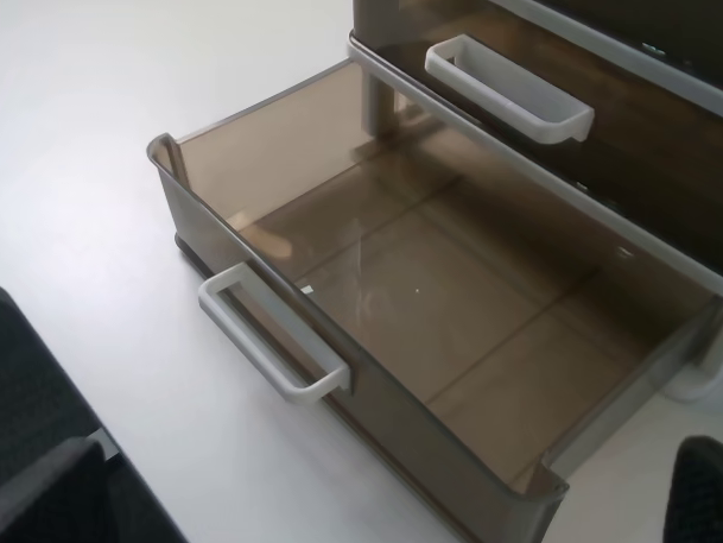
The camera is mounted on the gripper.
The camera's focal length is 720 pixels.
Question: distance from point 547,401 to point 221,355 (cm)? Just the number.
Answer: 20

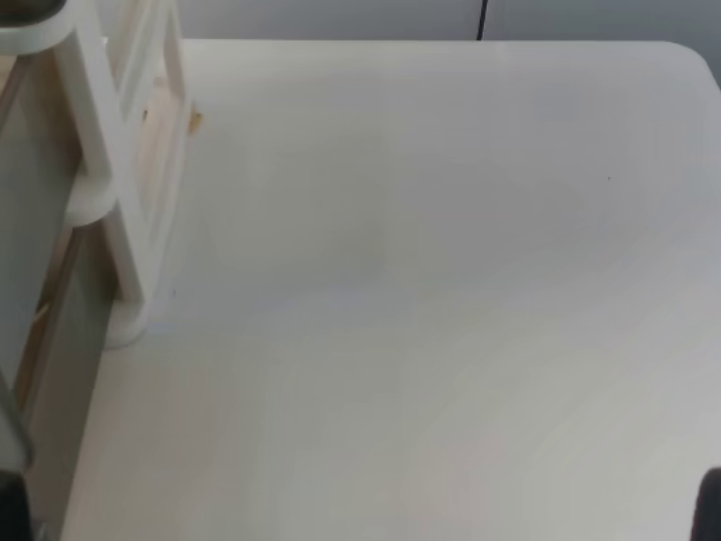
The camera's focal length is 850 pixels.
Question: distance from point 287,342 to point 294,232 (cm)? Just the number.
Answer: 8

